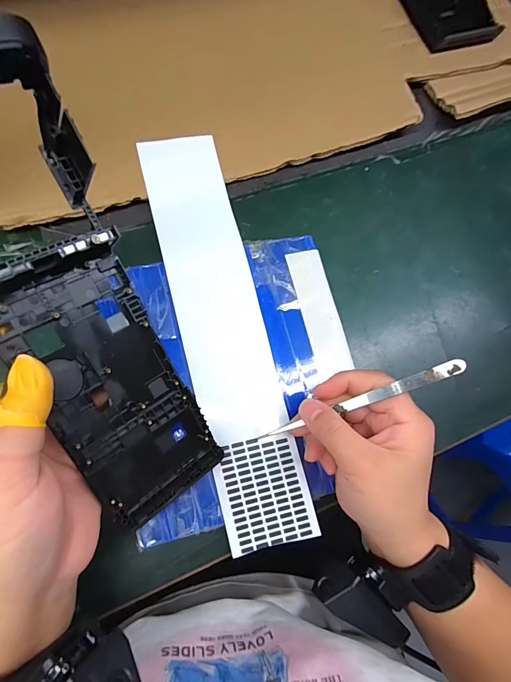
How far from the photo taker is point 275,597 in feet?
0.971

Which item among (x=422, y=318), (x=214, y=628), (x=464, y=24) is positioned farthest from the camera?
(x=464, y=24)

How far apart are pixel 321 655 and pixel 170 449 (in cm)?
14.7

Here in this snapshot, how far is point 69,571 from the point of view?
0.144m

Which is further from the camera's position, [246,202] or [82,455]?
[246,202]

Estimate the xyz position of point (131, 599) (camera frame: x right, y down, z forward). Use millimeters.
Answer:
(-87, 180, 212)

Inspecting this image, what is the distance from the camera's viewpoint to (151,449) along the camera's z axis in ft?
0.637

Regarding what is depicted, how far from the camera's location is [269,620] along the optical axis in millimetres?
218

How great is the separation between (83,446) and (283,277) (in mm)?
200

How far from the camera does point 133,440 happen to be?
7.35 inches

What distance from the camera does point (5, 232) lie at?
272 mm

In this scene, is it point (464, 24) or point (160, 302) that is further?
point (464, 24)

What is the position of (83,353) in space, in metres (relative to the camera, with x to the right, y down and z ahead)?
(-0.092, 0.008, 0.178)

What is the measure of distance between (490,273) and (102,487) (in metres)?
0.373

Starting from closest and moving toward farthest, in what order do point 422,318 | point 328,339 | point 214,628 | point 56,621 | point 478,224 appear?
1. point 56,621
2. point 214,628
3. point 328,339
4. point 422,318
5. point 478,224

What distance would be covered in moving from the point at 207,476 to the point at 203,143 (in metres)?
0.276

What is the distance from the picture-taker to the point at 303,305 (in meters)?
0.297

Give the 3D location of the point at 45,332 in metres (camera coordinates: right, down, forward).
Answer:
(-0.106, -0.003, 0.168)

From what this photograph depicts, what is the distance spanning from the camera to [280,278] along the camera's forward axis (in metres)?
0.299

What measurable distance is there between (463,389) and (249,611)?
25.2 cm

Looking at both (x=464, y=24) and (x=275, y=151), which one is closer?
(x=275, y=151)

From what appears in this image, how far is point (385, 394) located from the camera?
224 millimetres

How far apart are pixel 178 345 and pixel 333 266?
0.151 meters
